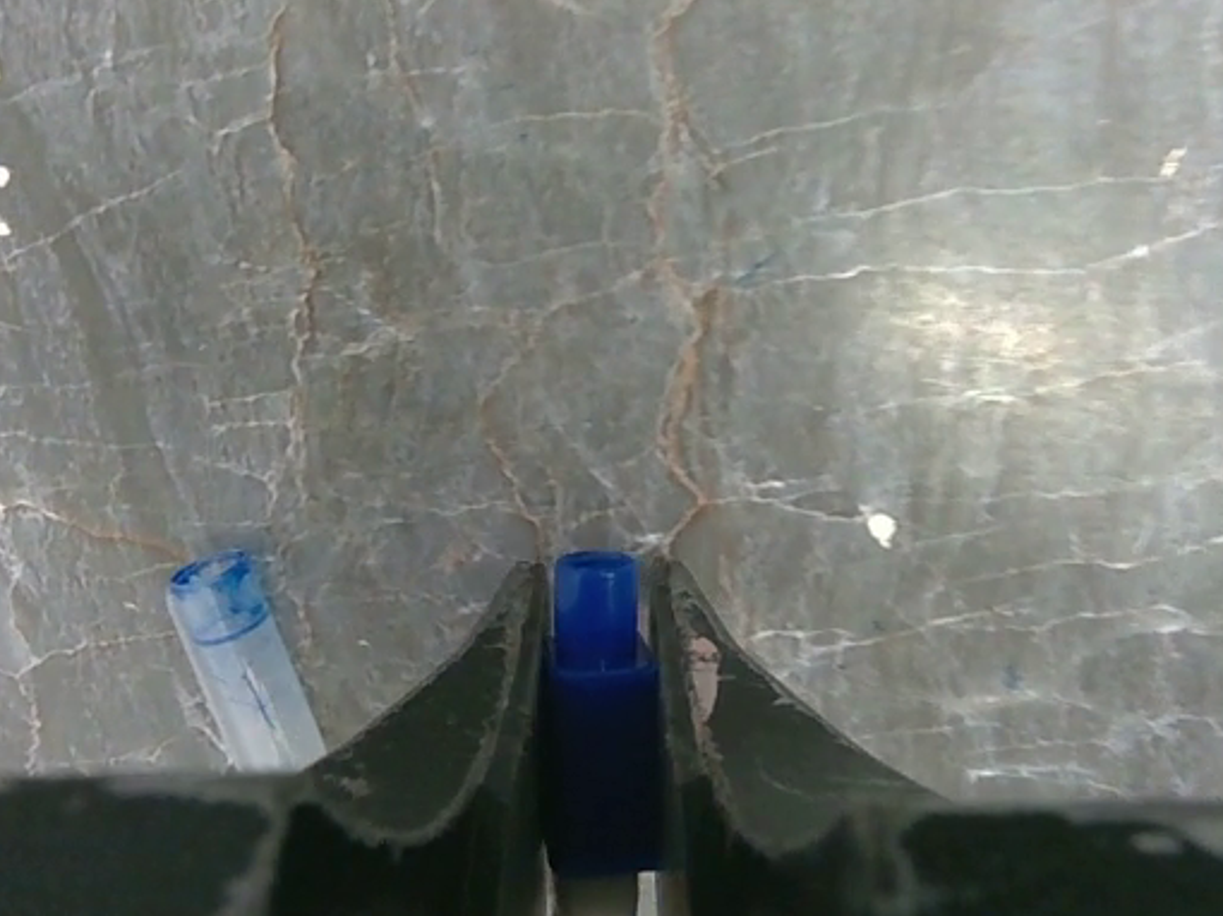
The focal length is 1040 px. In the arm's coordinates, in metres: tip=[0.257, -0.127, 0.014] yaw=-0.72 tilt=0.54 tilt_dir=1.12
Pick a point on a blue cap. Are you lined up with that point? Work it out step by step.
Blue cap: pixel (576, 629)
Going straight down, the gripper lands at: (609, 568)
Offset right in the picture ≈ 0.003 m
Offset up in the picture ≈ 0.013 m (measured parallel to the ground, though from here the point appears below the landing spot)
Picture right, in the arm's axes = (cos(yaw), sin(yaw)) = (cos(-0.72), sin(-0.72)) = (0.752, -0.659)
Picture up, in the arm's axes = (-sin(yaw), cos(yaw)) = (0.659, 0.752)
Move = offset right × picture right + offset up × picture up = 0.003 × (0.752, -0.659) + 0.013 × (0.659, 0.752) = (0.011, 0.008) m
Target = tip + move = (0.257, -0.127) + (0.011, 0.008) = (0.268, -0.119) m
Distance to move = √(0.011² + 0.008²) = 0.014 m
Lined up (within 0.02 m)? 0.014 < 0.02, so yes
